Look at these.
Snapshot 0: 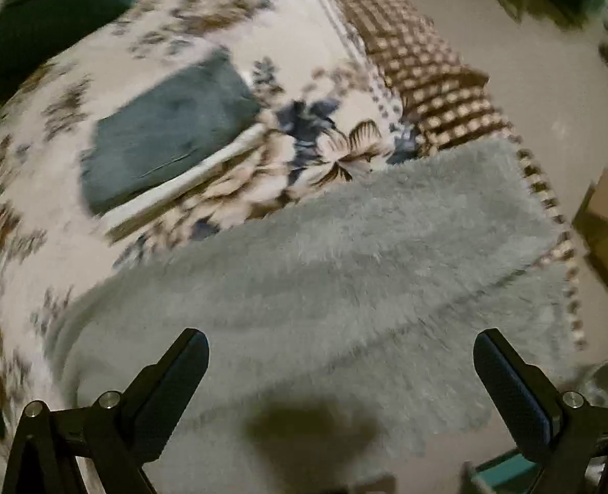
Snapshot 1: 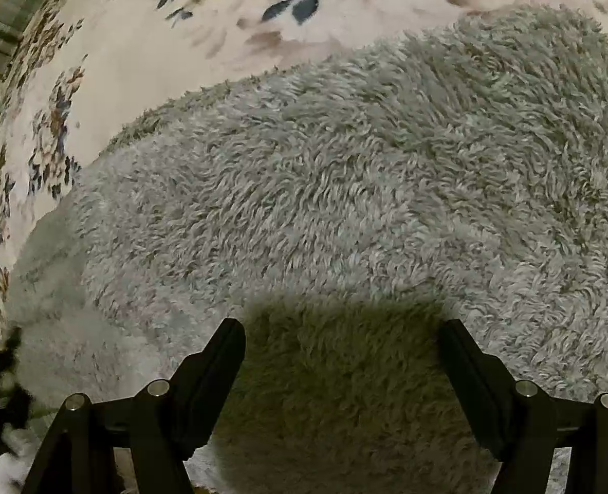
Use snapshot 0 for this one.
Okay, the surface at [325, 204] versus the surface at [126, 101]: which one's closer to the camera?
The surface at [325, 204]
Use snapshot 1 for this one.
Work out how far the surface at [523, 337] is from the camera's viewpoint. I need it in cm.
Roughly 8 cm
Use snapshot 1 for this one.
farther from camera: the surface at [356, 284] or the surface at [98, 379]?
The surface at [98, 379]
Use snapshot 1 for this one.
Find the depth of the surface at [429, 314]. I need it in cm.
Roughly 9 cm
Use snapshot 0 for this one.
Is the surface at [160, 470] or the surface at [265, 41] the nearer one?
The surface at [160, 470]
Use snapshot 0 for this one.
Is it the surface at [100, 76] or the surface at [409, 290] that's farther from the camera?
The surface at [100, 76]
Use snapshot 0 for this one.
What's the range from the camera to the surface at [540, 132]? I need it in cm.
Roughly 85 cm
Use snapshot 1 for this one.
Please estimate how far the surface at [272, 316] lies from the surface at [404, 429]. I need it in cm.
Roughly 6 cm
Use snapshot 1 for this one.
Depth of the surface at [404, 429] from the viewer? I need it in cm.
Roughly 9 cm
